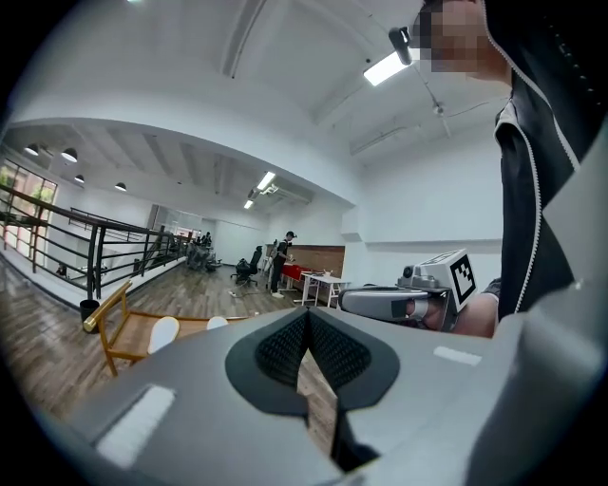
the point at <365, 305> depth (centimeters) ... 15
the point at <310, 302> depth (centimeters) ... 309
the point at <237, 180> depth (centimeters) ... 462
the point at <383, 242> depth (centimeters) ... 214
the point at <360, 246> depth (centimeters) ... 250
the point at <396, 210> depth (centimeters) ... 202
